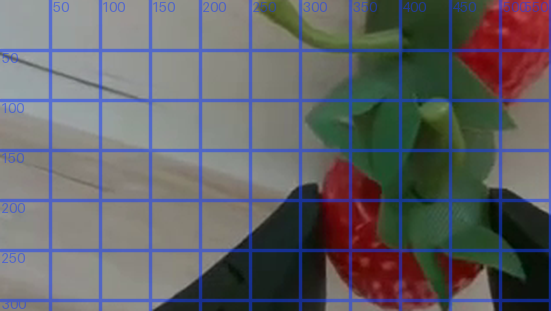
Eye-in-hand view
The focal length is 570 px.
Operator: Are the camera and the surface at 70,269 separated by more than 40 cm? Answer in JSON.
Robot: {"result": false}
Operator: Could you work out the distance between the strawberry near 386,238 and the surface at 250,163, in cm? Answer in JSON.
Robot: {"result_cm": 4.4}
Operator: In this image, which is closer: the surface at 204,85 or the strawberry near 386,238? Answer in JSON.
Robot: {"result": "strawberry near 386,238"}
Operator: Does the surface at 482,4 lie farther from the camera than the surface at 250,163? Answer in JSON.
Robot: {"result": false}
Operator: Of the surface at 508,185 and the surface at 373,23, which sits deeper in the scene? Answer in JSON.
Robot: {"result": "surface at 508,185"}
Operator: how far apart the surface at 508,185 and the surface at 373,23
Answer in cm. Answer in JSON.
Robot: {"result_cm": 4.8}
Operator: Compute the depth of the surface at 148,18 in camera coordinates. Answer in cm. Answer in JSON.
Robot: {"result_cm": 11.6}
